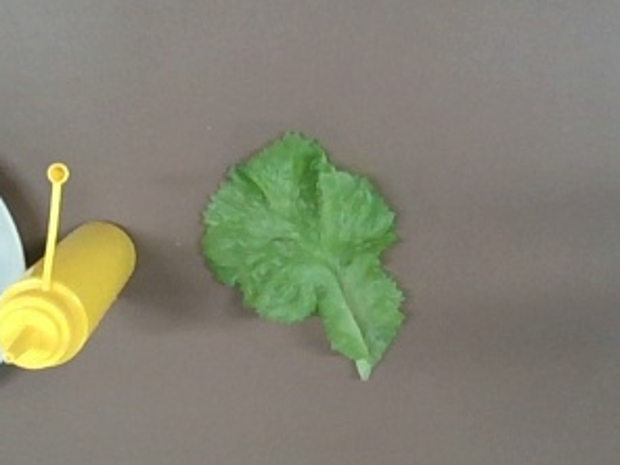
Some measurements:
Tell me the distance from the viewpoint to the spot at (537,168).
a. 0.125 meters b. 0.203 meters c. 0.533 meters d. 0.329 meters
c
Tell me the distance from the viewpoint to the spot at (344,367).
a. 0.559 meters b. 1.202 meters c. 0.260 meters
a
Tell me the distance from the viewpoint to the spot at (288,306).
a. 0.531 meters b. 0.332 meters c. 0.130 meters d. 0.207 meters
a
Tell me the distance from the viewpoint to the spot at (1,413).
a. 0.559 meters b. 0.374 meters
a
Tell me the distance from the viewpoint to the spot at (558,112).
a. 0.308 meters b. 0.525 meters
b
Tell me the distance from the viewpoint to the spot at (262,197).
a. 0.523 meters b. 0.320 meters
a
